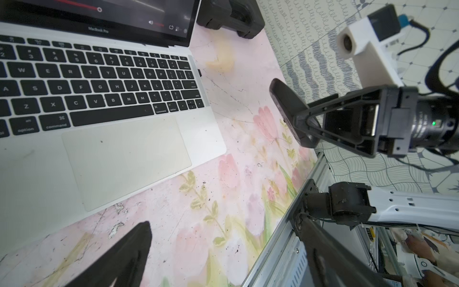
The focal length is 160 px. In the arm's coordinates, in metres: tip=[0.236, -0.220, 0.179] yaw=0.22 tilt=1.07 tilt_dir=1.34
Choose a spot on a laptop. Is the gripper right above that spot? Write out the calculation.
Laptop: at (109, 124)
Spot straight below the gripper: (150, 225)
Offset right in the image ≈ -0.074 m
Offset up in the image ≈ 0.110 m
Image right, in the arm's axes = (cos(yaw), sin(yaw)) = (cos(0.22), sin(0.22)) = (0.976, 0.218)
Image up, in the arm's axes = (-sin(yaw), cos(yaw)) = (-0.218, 0.976)
Move = offset right × image right + offset up × image up = -0.074 × (0.976, 0.218) + 0.110 × (-0.218, 0.976) = (-0.096, 0.091) m
Goal = tip + move = (0.236, -0.220) + (-0.096, 0.091) = (0.140, -0.129) m
Distance to move = √((-0.096)² + 0.091²) = 0.132 m
Lined up (within 0.02 m)? 0.132 ≥ 0.02, so no
